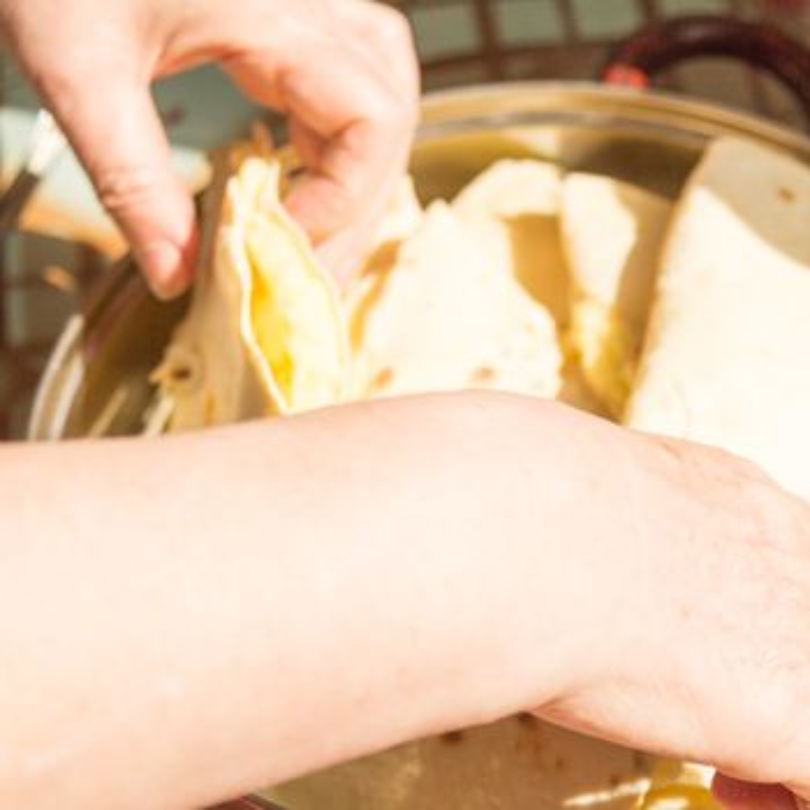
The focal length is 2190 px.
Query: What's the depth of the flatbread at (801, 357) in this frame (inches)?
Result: 26.0 in
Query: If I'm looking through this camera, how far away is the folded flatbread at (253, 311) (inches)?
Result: 25.4 in
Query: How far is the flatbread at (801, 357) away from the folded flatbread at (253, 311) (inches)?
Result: 6.5 in
